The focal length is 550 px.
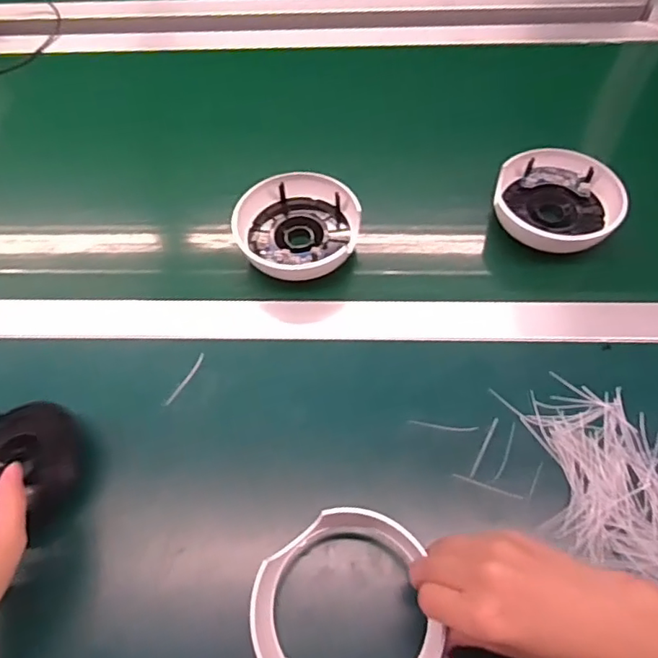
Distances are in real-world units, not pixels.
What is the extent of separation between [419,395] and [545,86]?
2.114ft

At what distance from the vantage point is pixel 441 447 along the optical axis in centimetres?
43.2

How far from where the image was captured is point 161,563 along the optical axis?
40.5 cm

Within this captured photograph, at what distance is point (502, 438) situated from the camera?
0.432 meters

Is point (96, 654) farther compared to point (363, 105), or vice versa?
point (363, 105)

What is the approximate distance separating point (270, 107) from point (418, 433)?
0.765 m

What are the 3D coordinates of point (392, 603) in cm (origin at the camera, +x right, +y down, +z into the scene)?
(4.2, 18.4, 37.0)

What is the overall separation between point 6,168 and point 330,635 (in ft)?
3.111

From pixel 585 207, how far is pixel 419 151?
493mm

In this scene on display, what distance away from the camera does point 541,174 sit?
0.549 metres

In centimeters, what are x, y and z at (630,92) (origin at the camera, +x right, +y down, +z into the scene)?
(44.2, -34.7, 81.1)

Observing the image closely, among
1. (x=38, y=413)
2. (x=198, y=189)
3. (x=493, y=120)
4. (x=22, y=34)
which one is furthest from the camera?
(x=198, y=189)

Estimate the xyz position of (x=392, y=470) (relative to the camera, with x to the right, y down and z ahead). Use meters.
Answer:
(0.049, 0.111, 0.433)

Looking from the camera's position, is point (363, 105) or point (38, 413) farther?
point (363, 105)

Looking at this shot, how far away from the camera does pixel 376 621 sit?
1.205 feet

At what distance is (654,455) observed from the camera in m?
0.421

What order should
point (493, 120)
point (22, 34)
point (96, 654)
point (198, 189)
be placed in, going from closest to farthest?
point (96, 654) → point (22, 34) → point (493, 120) → point (198, 189)

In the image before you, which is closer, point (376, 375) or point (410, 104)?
point (376, 375)

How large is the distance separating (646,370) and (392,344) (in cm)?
20.9

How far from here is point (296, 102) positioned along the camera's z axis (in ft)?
3.264

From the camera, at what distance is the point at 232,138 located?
1.040 m

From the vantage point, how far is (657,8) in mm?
710

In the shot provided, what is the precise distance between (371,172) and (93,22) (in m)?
0.504
